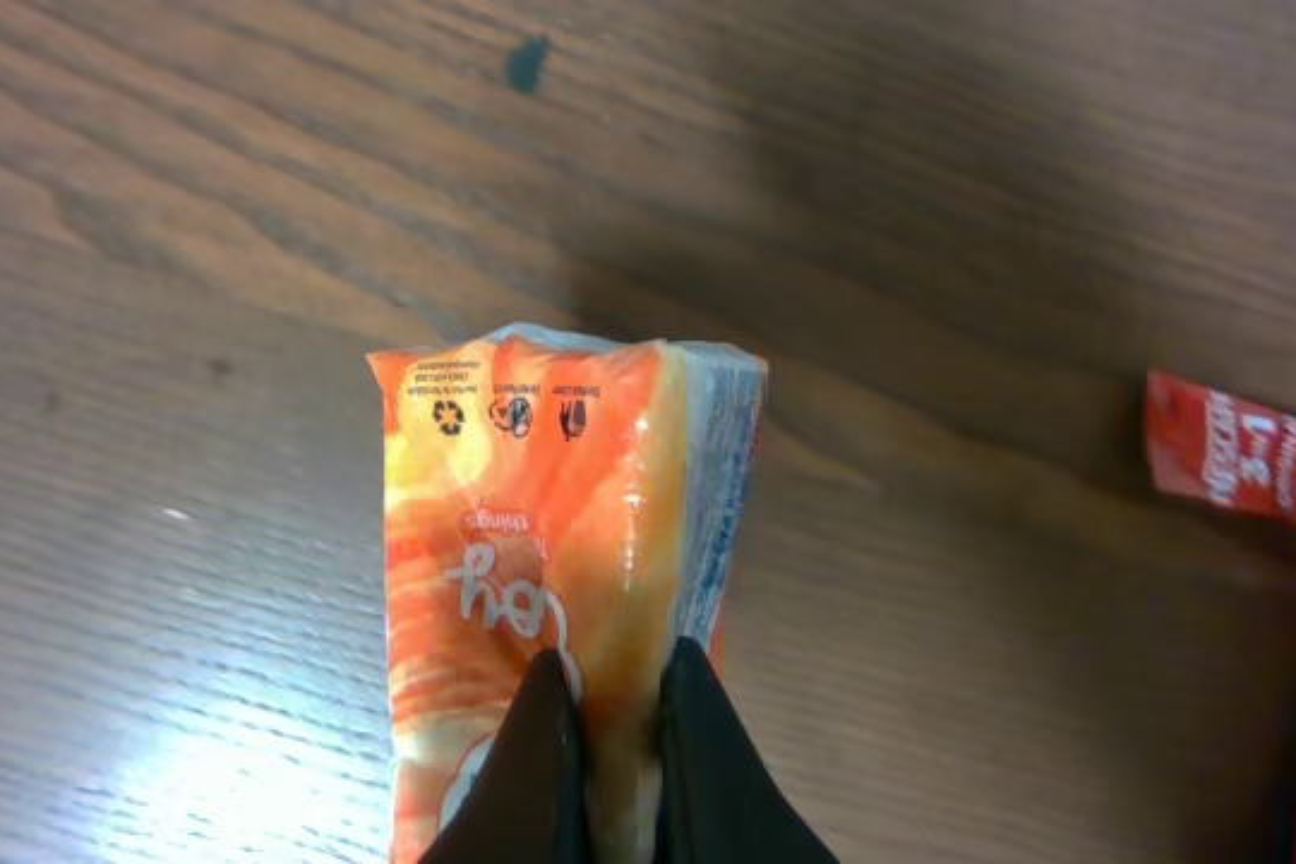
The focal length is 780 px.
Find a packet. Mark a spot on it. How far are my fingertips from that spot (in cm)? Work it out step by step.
Where the fingertips would meet: at (600, 714), depth ≈ 9.5 cm
Packet: at (1246, 457), depth ≈ 20.0 cm
Forward = object depth - fingertip depth = 20.0 - 9.5 = 10.5 cm
Right of the fingertips ≈ 16.7 cm
Down from the fingertips ≈ -2.7 cm
Total distance = √(forward² + right² + down²) = √(10.5² + 16.7² + (-2.7)²) = 19.9 cm
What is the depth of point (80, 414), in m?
0.177
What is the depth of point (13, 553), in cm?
17.3
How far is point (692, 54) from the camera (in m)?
0.202
